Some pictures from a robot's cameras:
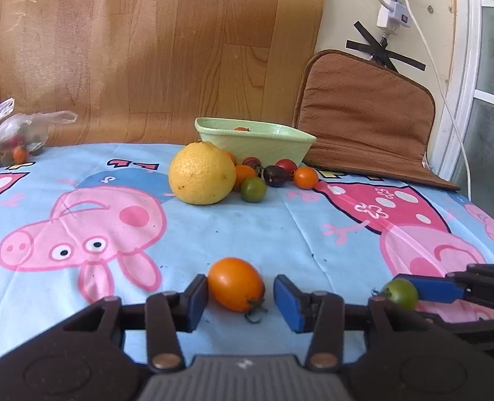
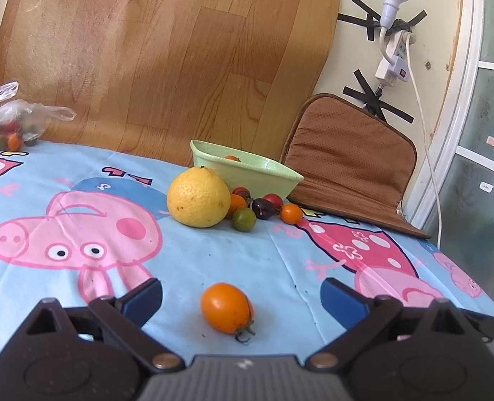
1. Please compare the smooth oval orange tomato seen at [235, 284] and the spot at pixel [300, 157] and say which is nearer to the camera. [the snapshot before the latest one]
smooth oval orange tomato seen at [235, 284]
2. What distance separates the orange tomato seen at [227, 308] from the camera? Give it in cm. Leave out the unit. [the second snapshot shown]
14.8
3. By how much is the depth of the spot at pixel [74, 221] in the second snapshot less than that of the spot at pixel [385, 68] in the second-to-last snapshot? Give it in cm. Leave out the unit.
26.5
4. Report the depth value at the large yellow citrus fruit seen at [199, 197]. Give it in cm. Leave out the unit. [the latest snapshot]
24.5
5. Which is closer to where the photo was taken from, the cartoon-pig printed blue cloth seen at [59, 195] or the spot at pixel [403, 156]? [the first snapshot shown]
cartoon-pig printed blue cloth seen at [59, 195]
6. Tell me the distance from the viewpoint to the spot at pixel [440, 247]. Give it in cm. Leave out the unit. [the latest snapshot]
56.2
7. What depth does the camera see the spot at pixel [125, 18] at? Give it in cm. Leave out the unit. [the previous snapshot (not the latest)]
37.0
